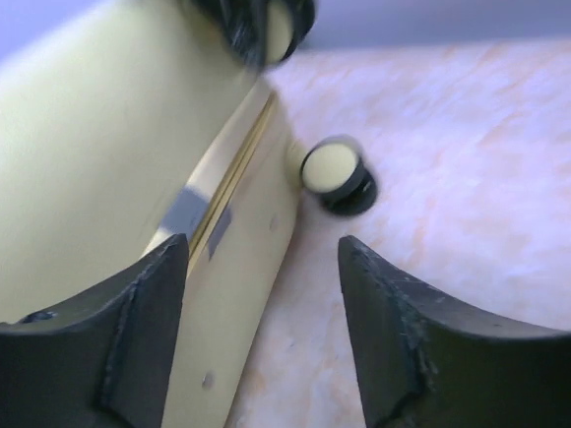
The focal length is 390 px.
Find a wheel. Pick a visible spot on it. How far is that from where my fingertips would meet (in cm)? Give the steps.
Where the fingertips would meet: at (263, 245), depth ≈ 14.9 cm
Wheel: at (336, 175), depth ≈ 29.0 cm
Ahead = object depth - fingertip depth = 29.0 - 14.9 = 14.1 cm
Right of the fingertips ≈ 5.6 cm
Down from the fingertips ≈ -3.4 cm
Straight-line distance = sqrt(ahead^2 + right^2 + down^2) = sqrt(14.1^2 + 5.6^2 + (-3.4)^2) = 15.5 cm
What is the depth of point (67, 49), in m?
0.194
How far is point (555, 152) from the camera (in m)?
0.279
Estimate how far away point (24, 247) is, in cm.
15.9
